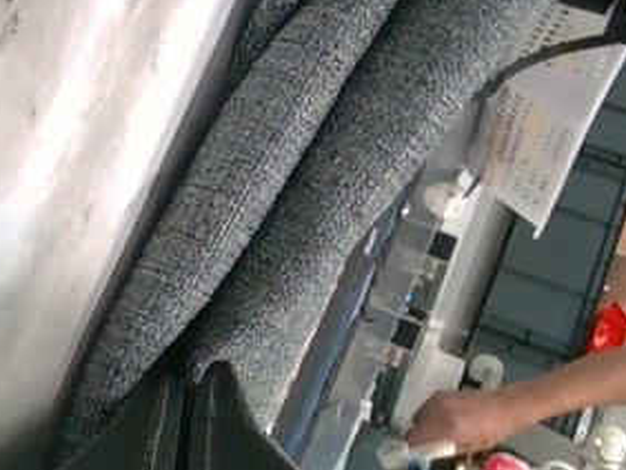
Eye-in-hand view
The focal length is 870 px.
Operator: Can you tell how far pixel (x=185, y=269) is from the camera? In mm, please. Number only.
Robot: 122
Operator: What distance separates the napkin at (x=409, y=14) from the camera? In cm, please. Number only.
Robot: 13.7
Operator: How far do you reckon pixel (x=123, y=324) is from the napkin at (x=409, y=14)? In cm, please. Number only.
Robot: 6.5
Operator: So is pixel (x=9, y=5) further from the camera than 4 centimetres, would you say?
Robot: yes
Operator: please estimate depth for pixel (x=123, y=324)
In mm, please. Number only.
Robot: 121
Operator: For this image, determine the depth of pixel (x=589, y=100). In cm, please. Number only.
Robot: 81.8
